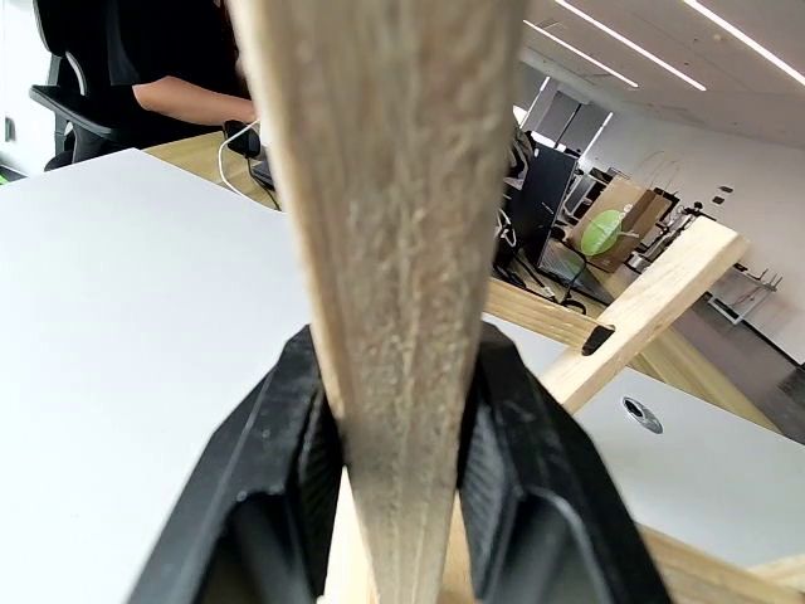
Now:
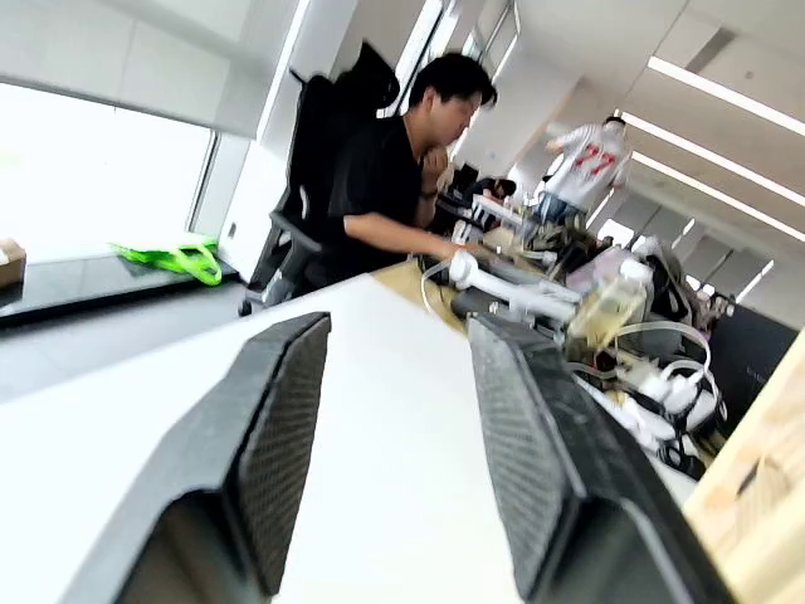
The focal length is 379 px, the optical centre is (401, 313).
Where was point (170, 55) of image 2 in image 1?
out of view
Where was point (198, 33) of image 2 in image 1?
out of view
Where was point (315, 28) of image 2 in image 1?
out of view
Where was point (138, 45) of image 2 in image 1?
out of view
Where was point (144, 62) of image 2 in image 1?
out of view
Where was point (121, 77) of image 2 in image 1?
out of view
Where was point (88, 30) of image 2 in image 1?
out of view
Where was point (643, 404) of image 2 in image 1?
hidden
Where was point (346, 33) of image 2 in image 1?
out of view
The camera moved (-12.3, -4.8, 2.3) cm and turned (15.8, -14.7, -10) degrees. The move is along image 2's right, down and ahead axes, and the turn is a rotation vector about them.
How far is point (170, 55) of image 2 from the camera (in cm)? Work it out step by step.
Match in image 1: out of view, so can't triangulate
Depth by eye ≈ 116.9 cm
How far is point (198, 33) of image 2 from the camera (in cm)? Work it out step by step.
Match in image 1: out of view, so can't triangulate
Depth by eye ≈ 120.6 cm
